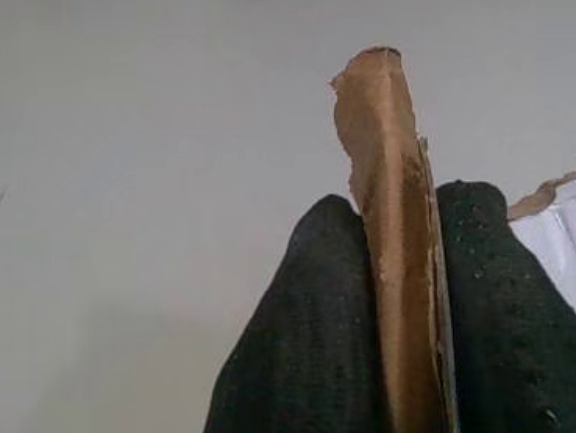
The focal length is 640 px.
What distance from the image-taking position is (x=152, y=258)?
23.2 cm

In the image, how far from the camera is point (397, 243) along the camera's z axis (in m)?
0.076

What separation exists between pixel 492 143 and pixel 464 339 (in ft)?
0.620

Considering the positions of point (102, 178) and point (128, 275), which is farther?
point (102, 178)

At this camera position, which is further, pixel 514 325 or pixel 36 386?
pixel 36 386

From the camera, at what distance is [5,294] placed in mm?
235

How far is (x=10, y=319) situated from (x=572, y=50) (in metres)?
0.258

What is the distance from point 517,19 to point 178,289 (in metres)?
0.228

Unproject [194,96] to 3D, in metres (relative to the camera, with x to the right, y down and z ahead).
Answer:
(-0.049, -0.064, 0.337)

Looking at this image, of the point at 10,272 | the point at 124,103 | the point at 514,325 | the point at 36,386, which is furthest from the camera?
the point at 124,103

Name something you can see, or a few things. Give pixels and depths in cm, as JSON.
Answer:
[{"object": "torn brown cardboard strip", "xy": [376, 138], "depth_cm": 8.8}]

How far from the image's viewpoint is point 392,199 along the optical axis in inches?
3.17

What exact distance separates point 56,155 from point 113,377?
16.0cm

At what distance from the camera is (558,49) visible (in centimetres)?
28.5

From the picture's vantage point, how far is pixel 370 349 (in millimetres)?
66

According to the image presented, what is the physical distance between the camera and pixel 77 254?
0.803ft

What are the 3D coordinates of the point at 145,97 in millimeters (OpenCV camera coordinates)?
(-76, -65, 349)

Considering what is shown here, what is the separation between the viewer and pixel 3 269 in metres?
0.248
